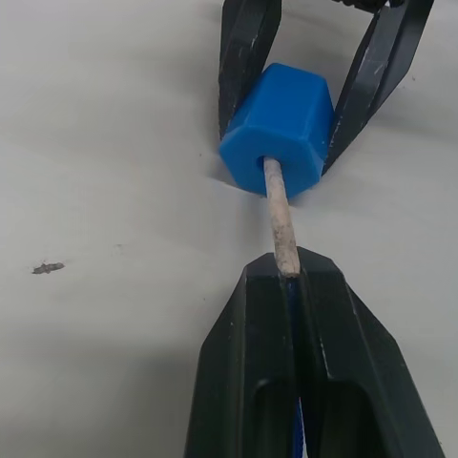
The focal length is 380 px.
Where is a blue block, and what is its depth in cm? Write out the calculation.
Pixel: (281, 123)
Edges: (233, 118), (327, 145)
Size in pixels = sqrt((327 - 233)^2 + (145 - 118)^2) = 98 px
Real size ≈ 3.0 cm
Distance from the camera = focal length * real size / size in pixels = 380 * 3.0 / 98 = 11.6 cm
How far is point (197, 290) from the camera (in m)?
0.104
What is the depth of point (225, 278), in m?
0.108
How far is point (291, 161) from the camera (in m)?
0.111
